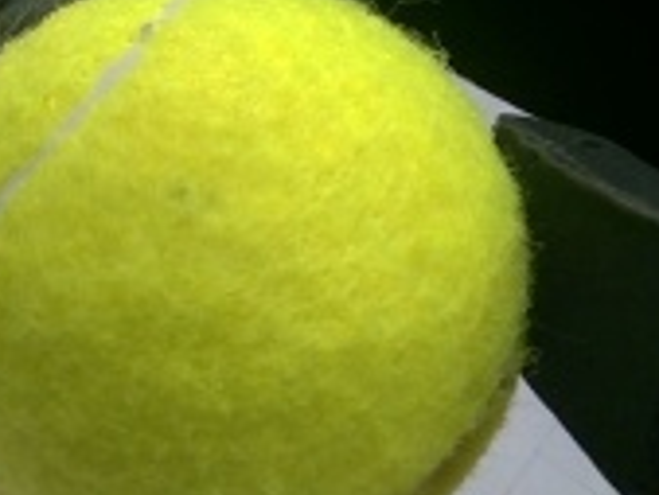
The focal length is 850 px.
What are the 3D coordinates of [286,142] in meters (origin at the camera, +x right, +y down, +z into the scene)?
(-0.004, -0.010, 0.081)

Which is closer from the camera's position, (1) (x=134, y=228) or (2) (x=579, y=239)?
(1) (x=134, y=228)

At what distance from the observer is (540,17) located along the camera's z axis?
4.036 feet

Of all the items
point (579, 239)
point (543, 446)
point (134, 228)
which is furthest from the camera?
point (543, 446)

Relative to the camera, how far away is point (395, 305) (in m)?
0.084

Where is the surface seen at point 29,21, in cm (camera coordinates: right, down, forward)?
(-64.8, -49.4, 174.9)

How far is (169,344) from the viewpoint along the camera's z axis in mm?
78

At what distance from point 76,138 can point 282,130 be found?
0.066ft

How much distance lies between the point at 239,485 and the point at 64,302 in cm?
2.5

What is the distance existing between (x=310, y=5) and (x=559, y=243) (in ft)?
0.129

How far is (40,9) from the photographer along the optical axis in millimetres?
1793

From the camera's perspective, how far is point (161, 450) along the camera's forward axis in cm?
8.1

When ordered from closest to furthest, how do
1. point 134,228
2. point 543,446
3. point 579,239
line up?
point 134,228 → point 579,239 → point 543,446

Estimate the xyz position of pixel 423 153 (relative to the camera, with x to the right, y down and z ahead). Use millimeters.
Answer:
(9, -9, 90)

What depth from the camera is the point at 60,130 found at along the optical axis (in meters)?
0.080

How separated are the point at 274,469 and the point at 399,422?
1.3cm

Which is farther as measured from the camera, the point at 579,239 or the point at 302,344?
the point at 579,239

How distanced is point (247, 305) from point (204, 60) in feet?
0.080

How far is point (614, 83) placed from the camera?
1.160 m

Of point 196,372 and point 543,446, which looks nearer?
point 196,372

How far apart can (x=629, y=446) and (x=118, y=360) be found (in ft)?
0.175

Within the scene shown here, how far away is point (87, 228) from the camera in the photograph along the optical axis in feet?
0.257

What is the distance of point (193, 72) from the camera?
8.1 centimetres
